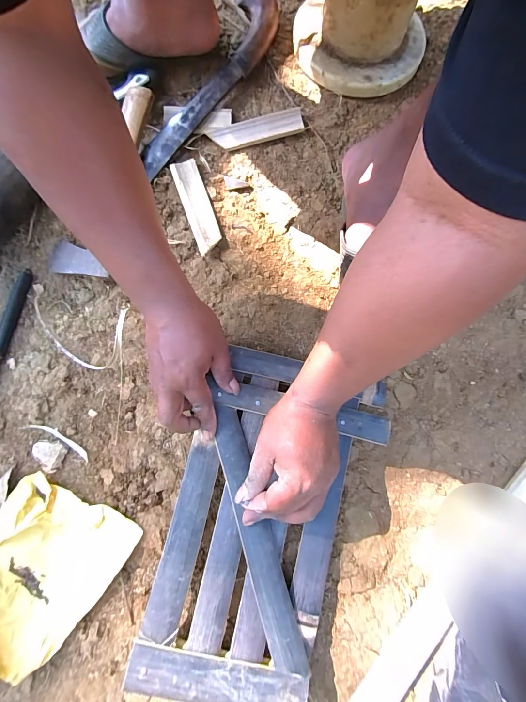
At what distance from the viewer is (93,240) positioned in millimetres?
276

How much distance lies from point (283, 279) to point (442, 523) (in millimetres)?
357

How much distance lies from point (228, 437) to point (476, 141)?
327 millimetres

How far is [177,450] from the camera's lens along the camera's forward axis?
0.397 meters

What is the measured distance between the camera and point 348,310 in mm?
245

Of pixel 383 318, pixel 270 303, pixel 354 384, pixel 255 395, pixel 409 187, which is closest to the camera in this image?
pixel 409 187

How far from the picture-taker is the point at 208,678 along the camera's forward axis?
1.088 feet

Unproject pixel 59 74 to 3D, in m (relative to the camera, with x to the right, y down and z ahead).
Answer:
(-0.140, -0.190, 0.213)

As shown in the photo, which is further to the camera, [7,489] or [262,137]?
[262,137]

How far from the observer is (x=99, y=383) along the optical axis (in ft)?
1.352

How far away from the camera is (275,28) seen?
45.5cm

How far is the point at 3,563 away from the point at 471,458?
56.2 cm

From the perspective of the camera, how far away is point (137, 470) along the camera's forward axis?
39.2 centimetres

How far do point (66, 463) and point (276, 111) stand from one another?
55.9 cm

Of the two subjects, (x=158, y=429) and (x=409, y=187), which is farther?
(x=158, y=429)

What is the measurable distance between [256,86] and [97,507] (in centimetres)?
61.3

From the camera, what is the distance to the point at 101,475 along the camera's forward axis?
0.396 metres

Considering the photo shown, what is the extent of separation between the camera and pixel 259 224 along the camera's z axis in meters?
0.451

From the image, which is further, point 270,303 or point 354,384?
point 270,303

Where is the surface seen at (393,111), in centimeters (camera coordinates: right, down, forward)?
(19.7, -36.3, 46.6)

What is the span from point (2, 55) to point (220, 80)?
0.348m

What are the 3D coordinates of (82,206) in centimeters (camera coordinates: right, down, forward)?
(-14.6, -11.7, 25.7)

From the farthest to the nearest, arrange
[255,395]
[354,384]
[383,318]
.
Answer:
1. [255,395]
2. [354,384]
3. [383,318]
